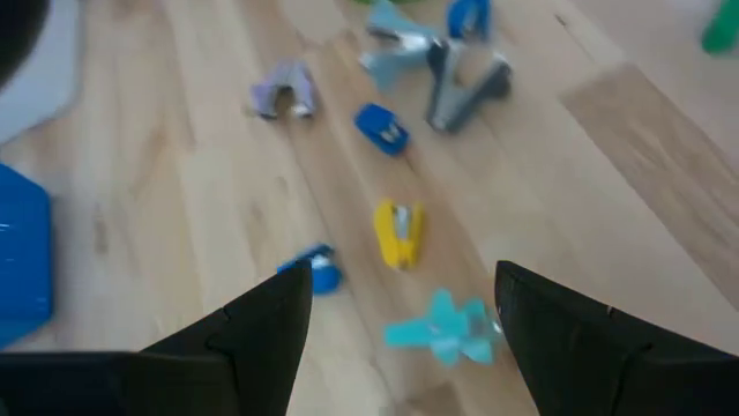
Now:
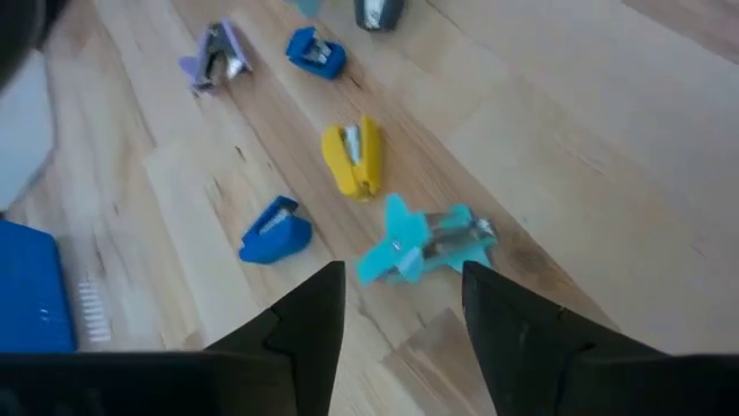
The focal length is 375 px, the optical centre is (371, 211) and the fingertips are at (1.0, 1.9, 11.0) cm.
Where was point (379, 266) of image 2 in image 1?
[409, 339]
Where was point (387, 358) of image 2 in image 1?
[386, 408]
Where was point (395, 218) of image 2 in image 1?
[440, 310]
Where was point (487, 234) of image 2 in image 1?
[496, 332]
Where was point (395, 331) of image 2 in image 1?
[400, 389]
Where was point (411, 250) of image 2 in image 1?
[448, 339]
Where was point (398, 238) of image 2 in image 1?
[439, 326]
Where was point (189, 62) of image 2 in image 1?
[259, 90]
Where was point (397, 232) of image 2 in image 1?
[439, 322]
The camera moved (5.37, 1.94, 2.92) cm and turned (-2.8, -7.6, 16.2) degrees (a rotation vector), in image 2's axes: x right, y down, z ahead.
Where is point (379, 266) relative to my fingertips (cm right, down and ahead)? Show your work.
In image 1: (409, 339)
Lens distortion: small
With the camera's turn undone = (409, 339) rotated by (2.8, 7.6, -16.2) degrees = (491, 300)
Disparity in x = 491 − 379 = 112 px
Pixels from centre = 491 − 371 = 120 px
Depth = (focal length × move right − pixels from centre × move ahead) / disparity = (375 × 5.37 − 120 × 2.92) / 112 = (2013.75 − 350.4) / 112 = 1663.35 / 112 = 14.9 cm
Right of the camera = (x − centre x) × depth / focal length = (379 − 371) × 14.9 / 375 = 0.3 cm
Down from the camera = (y − centre y) × depth / focal length = (266 − 211) × 14.9 / 375 = 2.2 cm
From the fingertips = (right, down, depth) − fingertips = (0.3, 2.2, 14.9) − (1.0, 1.9, 11.0) = (-0.7, 0.3, 3.9) cm
Between the fingers? no
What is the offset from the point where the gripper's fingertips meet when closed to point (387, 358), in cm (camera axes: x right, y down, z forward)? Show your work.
In image 1: (386, 408)
Lens distortion: small
With the camera's turn undone = (386, 408) rotated by (2.8, 7.6, -16.2) degrees = (487, 371)
Disparity in x = 487 − 387 = 100 px
Pixels from centre = 487 − 371 = 116 px
Depth = (focal length × move right − pixels from centre × move ahead) / disparity = (375 × 5.37 − 116 × 2.92) / 100 = (2013.75 − 338.72) / 100 = 1675.03 / 100 = 16.8 cm
Right of the camera = (x − centre x) × depth / focal length = (387 − 371) × 16.8 / 375 = 0.7 cm
Down from the camera = (y − centre y) × depth / focal length = (358 − 211) × 16.8 / 375 = 6.6 cm
From the fingertips = (right, down, depth) − fingertips = (0.7, 6.6, 16.8) − (1.0, 1.9, 11.0) = (-0.3, 4.7, 5.8) cm
Between the fingers? no
